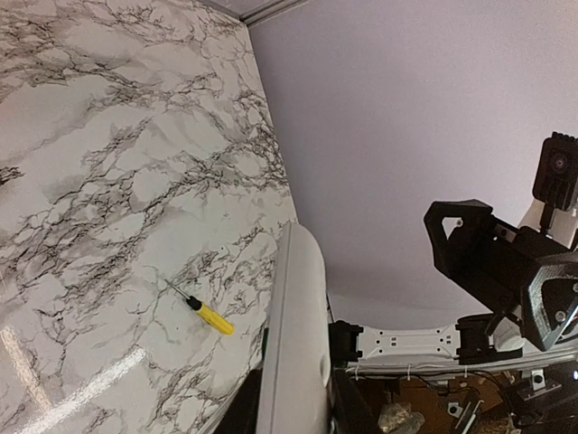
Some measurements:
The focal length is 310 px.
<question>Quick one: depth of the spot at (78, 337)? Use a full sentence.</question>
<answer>The range from the camera to the spot at (78, 337) is 246 millimeters.</answer>
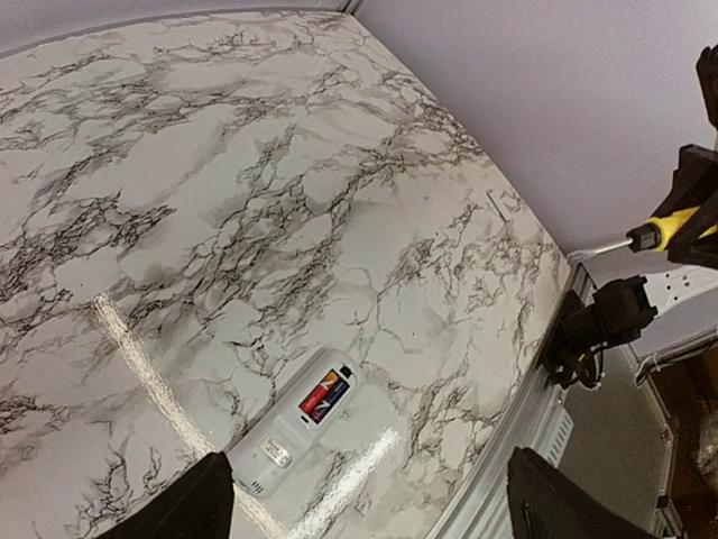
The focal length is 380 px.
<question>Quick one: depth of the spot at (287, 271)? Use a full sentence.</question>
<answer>The range from the camera to the spot at (287, 271) is 349 millimeters.</answer>
